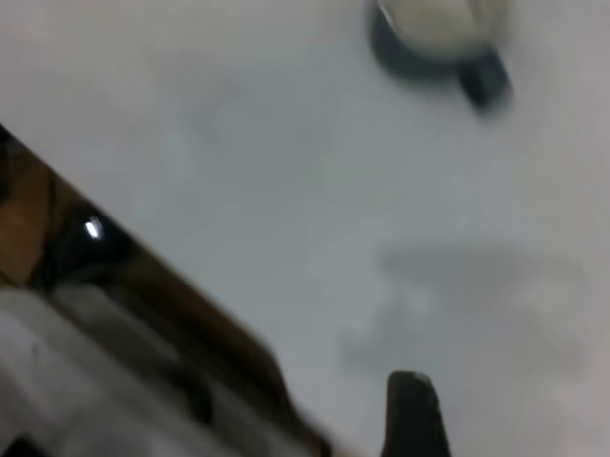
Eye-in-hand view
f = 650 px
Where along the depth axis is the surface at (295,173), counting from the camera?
49 centimeters.

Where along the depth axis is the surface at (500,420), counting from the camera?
46 centimeters.

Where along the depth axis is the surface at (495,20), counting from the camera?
39 centimeters.

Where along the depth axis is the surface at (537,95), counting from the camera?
47 centimeters.

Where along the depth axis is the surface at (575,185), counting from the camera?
46 centimeters.

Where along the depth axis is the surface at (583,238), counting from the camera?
46 centimeters.

